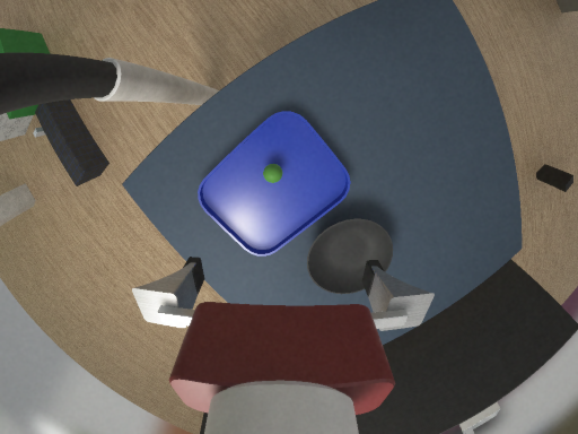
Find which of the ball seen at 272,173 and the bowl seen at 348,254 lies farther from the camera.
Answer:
the bowl
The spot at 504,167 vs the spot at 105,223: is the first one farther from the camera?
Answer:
no
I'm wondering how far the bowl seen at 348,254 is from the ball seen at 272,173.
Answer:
23.8 centimetres
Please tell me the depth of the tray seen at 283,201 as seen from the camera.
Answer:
45.0 centimetres
